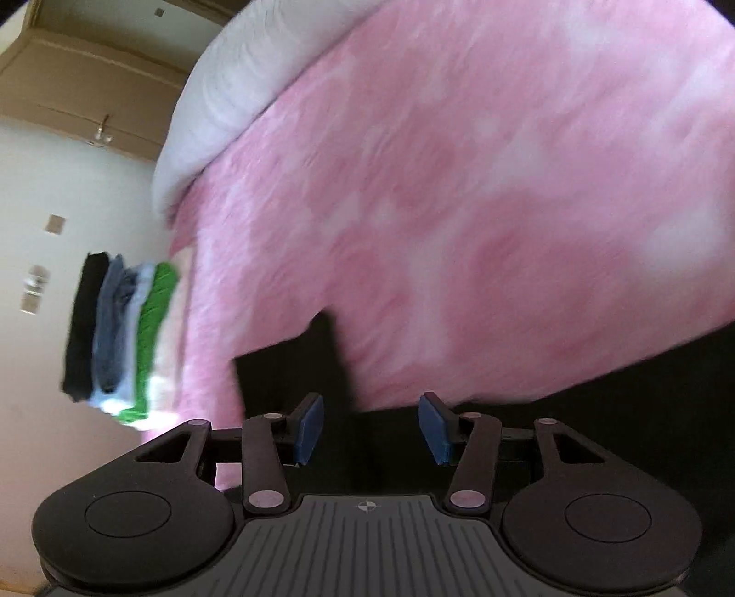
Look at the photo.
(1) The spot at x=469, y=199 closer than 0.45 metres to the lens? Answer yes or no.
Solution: yes
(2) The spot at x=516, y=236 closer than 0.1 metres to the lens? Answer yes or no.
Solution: no
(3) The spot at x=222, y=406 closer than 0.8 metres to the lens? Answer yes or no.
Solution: yes
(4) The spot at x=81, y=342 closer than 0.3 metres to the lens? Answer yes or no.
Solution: no
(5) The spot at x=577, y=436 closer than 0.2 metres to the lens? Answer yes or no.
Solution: yes
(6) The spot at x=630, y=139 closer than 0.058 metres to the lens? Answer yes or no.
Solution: no
